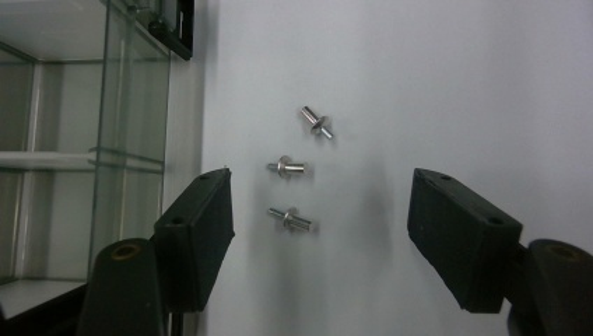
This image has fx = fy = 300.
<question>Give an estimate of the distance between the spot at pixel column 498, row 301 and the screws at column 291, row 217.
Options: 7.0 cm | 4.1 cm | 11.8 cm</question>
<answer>7.0 cm</answer>
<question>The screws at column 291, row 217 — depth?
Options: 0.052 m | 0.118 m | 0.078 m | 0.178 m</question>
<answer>0.118 m</answer>
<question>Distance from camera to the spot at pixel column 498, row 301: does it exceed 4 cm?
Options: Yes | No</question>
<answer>Yes</answer>
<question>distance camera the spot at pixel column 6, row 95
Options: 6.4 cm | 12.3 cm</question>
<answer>12.3 cm</answer>
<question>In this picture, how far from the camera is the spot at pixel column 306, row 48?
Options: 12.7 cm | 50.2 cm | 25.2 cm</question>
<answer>12.7 cm</answer>
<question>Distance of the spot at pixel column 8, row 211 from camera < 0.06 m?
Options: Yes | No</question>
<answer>No</answer>
